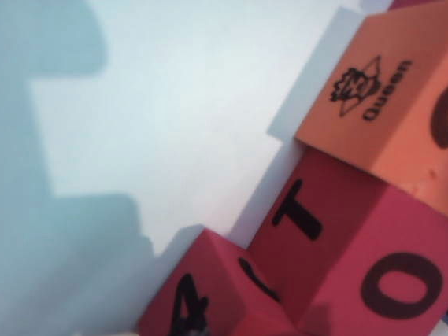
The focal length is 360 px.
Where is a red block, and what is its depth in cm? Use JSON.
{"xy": [348, 249], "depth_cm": 10.7}
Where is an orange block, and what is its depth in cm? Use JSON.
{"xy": [390, 112], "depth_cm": 10.0}
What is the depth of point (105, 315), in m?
0.151
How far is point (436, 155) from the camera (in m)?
0.099
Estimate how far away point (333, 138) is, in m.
0.119
